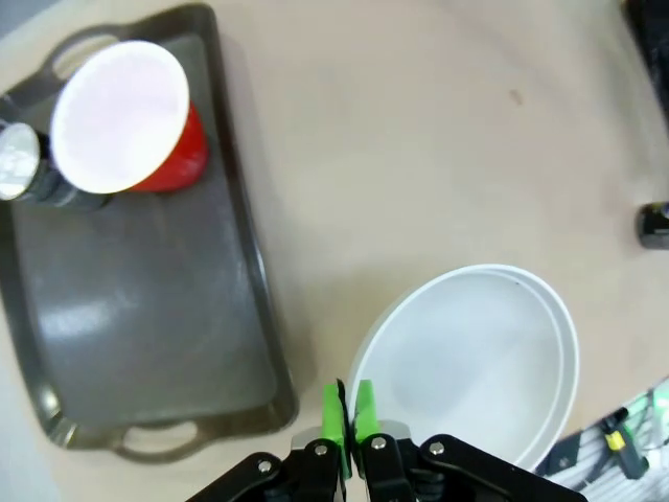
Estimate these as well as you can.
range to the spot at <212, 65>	27.2 centimetres
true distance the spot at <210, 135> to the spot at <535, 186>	28.6 centimetres
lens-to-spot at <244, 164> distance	29.3 centimetres
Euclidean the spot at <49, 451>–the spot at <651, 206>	69.5 centimetres
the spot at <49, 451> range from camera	29.3 centimetres
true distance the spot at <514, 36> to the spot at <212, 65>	28.5 centimetres
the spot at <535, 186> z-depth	30.2 centimetres
